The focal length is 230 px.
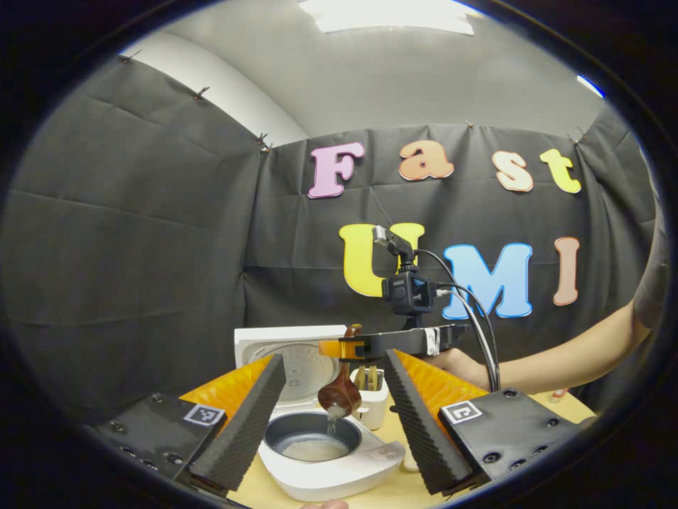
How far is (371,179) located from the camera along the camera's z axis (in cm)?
102.2

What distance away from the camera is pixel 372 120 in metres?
2.417

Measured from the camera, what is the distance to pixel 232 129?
3.311ft

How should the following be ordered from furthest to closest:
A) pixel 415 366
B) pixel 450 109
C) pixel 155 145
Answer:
pixel 450 109 > pixel 155 145 > pixel 415 366

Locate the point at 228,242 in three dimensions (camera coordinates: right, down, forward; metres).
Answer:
(-0.529, -0.066, 0.990)

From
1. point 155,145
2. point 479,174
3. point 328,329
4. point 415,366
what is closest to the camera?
point 415,366

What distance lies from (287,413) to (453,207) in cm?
99.7

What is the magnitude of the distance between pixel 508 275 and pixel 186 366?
1.355 metres

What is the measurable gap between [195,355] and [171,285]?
1.182ft

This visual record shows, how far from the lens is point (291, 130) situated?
2456mm

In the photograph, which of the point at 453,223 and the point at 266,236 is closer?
the point at 453,223

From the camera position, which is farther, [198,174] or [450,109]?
[450,109]

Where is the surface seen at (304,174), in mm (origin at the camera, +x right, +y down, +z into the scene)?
(-183, -496, 1147)

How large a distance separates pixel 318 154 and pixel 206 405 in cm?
130.2

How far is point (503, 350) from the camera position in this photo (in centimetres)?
63.6

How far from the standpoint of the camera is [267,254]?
1.055 meters

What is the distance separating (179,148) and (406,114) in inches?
101.16

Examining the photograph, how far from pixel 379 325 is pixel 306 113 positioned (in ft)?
9.741

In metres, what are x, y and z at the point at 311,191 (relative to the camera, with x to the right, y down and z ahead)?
(-0.137, -0.363, 1.106)

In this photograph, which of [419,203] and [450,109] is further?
[450,109]

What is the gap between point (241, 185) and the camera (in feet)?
3.592

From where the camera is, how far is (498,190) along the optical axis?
76.6 cm

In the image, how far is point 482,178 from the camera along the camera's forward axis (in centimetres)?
80.7
